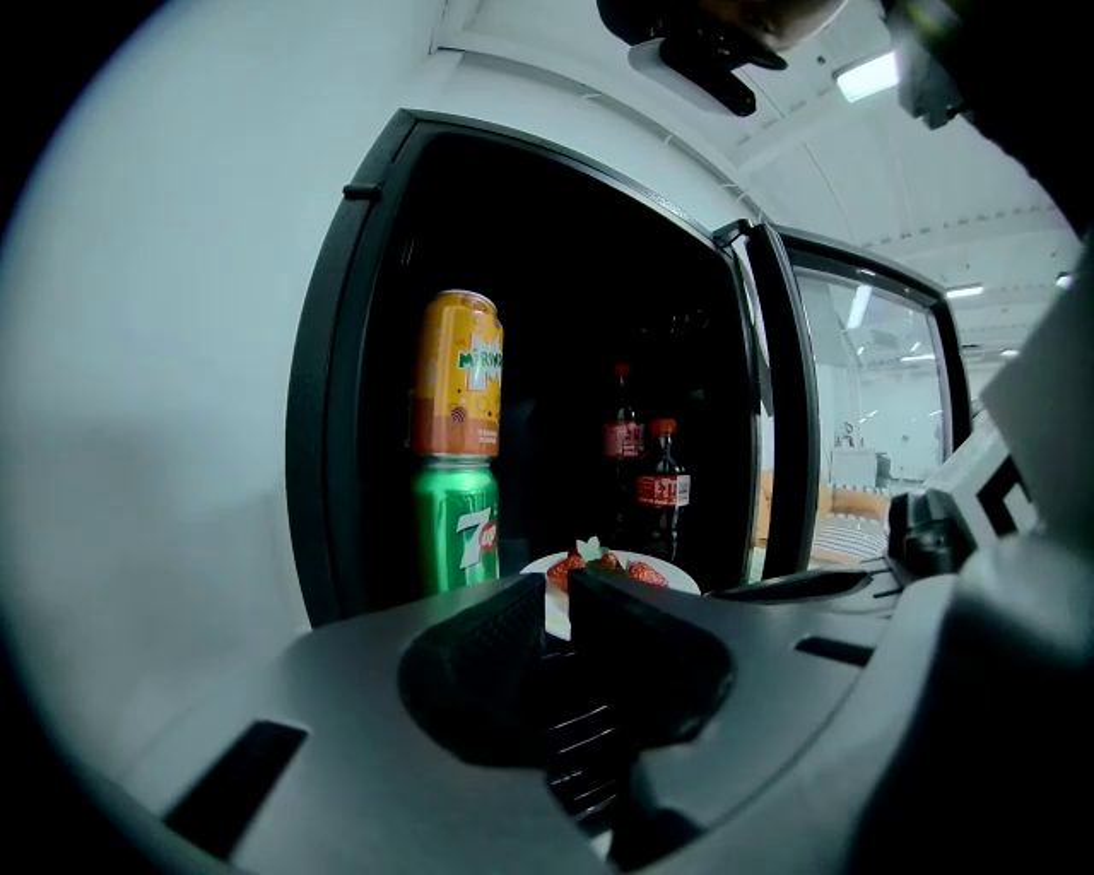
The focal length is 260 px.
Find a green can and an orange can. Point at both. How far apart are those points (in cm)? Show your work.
Green can: at (453, 491), depth ≈ 14.3 cm
Orange can: at (457, 383), depth ≈ 14.2 cm
Difference in the image plane ≈ 6.3 cm
Depth difference = 14.3 - 14.2 = 0.1 cm
Distance = √(difference in the image plane² + depth difference²) = √(6.3² + 0.1²) = 6.3 cm
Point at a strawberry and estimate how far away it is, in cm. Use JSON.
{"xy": [559, 569], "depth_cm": 20.0}
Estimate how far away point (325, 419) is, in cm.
8.8
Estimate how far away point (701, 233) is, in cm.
20.7
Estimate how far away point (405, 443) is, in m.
0.143
